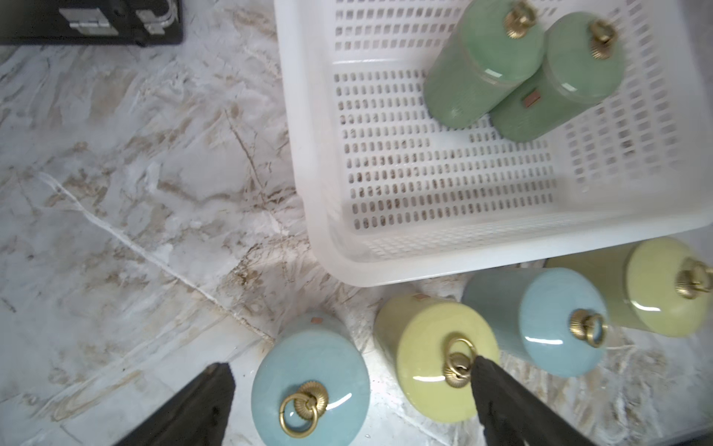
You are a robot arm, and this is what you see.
From the camera's point of view, which is nearer: the pale blue-grey canister at (543, 310) or the black case at (159, 22)? -> pale blue-grey canister
How wide is the pale blue-grey canister at (543, 310), so I know how far to open the claw, in metres? Number only. -> 0.075
